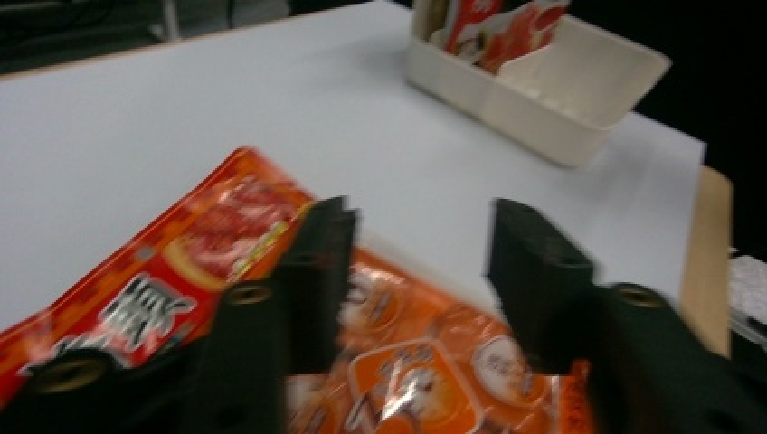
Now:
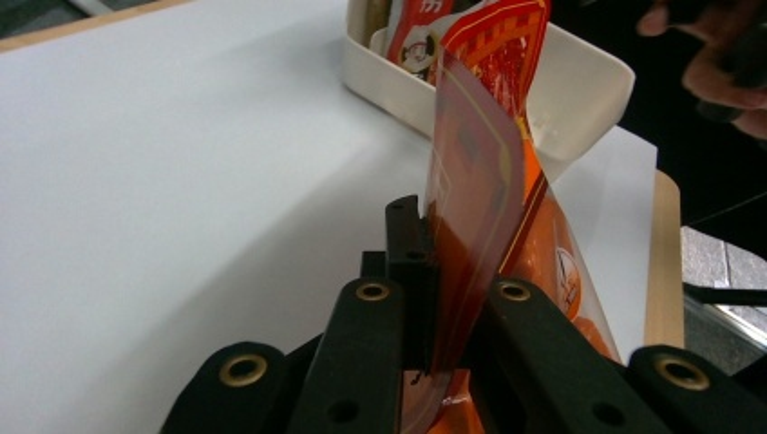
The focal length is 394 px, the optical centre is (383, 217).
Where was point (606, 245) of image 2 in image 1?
[645, 213]
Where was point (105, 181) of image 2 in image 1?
[225, 129]
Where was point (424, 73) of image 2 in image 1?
[476, 64]
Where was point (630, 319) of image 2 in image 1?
[666, 270]
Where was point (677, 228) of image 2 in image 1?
[725, 214]
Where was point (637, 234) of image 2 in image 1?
[678, 209]
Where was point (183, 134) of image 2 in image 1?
[280, 105]
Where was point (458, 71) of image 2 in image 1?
moved
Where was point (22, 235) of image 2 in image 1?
[171, 156]
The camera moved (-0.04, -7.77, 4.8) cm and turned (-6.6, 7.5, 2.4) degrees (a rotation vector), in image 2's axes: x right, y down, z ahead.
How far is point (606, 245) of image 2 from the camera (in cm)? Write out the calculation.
Same point in image 1: (645, 213)
Lens distortion: small
Without the rotation = (645, 213) rotated by (6.6, -7.5, -2.4) degrees = (577, 160)
Parallax in y = 160 − 245 = -85 px
Pixels from centre = 160 − 217 = -57 px
Depth = (focal length × move down − pixels from centre × move ahead) / parallax = (394 × (-7.77) − (-57) × 4.8) / (-85) = (-3061.38 − (-273.6)) / (-85) = -2787.78 / (-85) = 32.8 cm
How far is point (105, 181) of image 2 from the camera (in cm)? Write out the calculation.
Same point in image 1: (225, 129)
Lens distortion: small
Without the rotation = (225, 129) rotated by (6.6, -7.5, -2.4) degrees = (150, 81)
Parallax in y = 81 − 181 = -100 px
Pixels from centre = 81 − 217 = -136 px
Depth = (focal length × move down − pixels from centre × move ahead) / parallax = (394 × (-7.77) − (-136) × 4.8) / (-100) = (-3061.38 − (-652.8)) / (-100) = -2408.58 / (-100) = 24.1 cm
